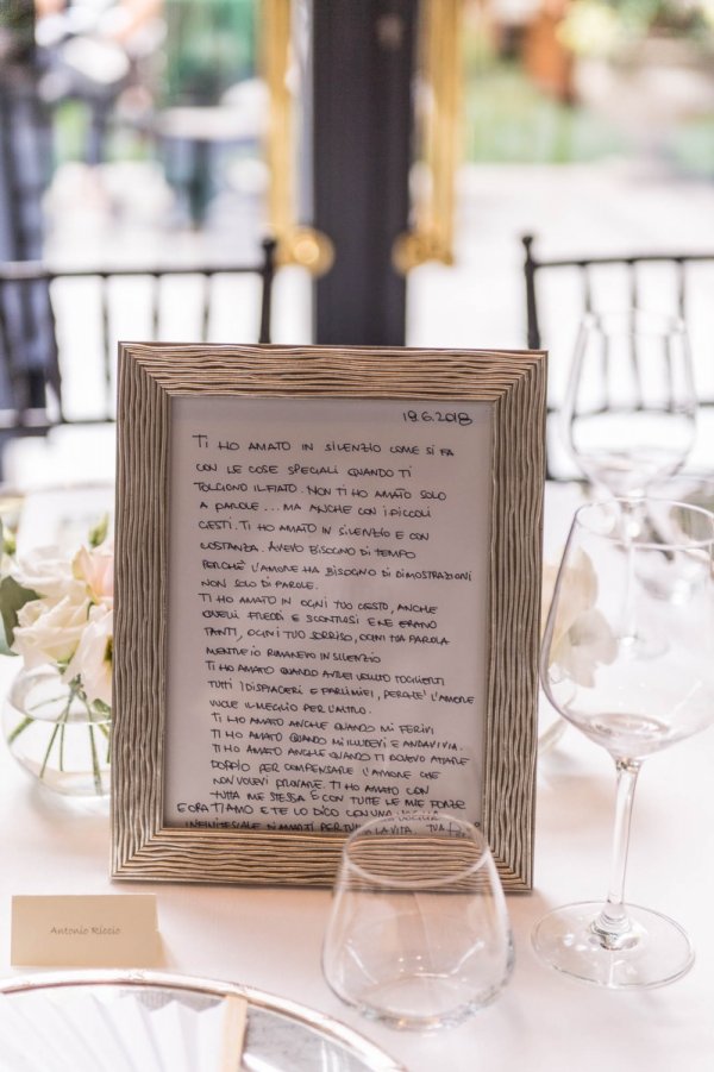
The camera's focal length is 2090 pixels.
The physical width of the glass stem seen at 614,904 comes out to 0.7 centimetres.
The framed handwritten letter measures 22.5 centimetres across.
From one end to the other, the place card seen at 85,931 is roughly 7.3 centimetres.
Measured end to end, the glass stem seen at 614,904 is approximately 9.6 centimetres.
